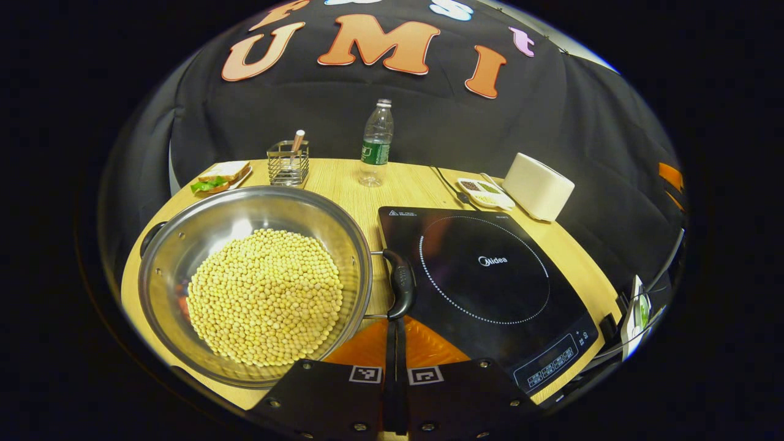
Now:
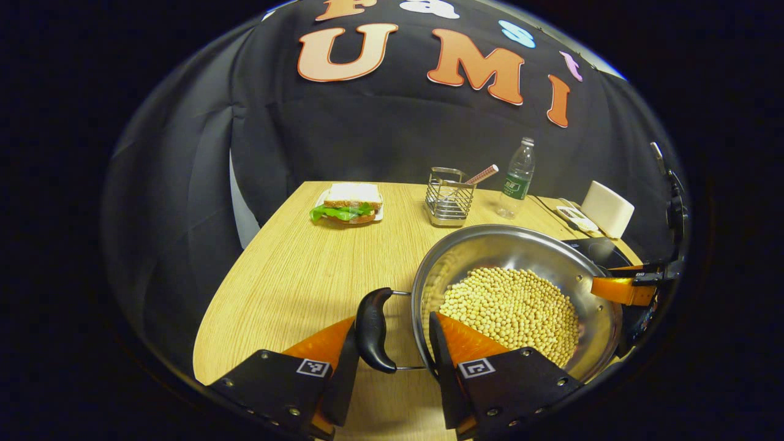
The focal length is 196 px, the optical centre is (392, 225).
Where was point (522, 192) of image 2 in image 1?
[375, 157]
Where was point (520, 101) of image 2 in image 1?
[425, 71]
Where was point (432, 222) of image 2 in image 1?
hidden
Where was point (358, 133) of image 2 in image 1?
[259, 118]
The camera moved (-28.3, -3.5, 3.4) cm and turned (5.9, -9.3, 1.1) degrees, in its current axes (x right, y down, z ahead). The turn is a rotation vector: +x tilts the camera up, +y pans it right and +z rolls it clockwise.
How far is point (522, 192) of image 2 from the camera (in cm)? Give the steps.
In image 1: (375, 157)
Lens distortion: too large to triangulate
Depth by eye ≈ 38.8 cm
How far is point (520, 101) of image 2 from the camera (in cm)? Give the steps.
In image 1: (425, 71)
Lens distortion: too large to triangulate
Depth by eye ≈ 45.6 cm
